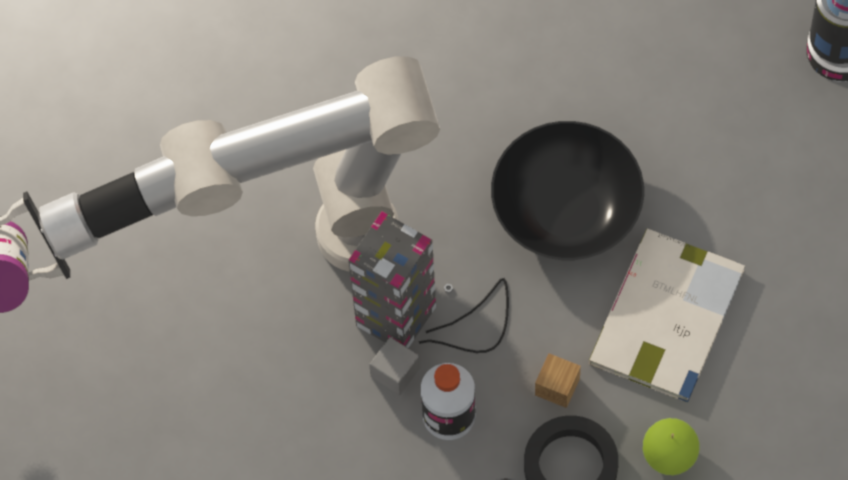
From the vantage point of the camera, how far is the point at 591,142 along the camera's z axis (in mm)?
3898

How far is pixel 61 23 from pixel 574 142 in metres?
0.668

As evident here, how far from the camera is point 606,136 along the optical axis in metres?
3.883

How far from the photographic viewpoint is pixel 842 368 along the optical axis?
3.809m

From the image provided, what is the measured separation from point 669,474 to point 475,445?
0.763ft

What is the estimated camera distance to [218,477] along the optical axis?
3773 millimetres

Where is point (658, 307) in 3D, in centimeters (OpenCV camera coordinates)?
(28.1, 8.1, 383.0)

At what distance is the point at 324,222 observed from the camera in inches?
152.13

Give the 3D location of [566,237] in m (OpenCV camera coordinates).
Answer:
(0.173, -0.003, 3.882)

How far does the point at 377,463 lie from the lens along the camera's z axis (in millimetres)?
3775

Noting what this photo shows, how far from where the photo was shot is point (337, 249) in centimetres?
384.9

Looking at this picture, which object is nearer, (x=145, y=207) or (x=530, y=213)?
(x=145, y=207)

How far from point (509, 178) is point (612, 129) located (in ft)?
0.502

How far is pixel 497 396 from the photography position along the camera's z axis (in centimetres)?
380.6

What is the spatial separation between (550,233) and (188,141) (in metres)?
0.504
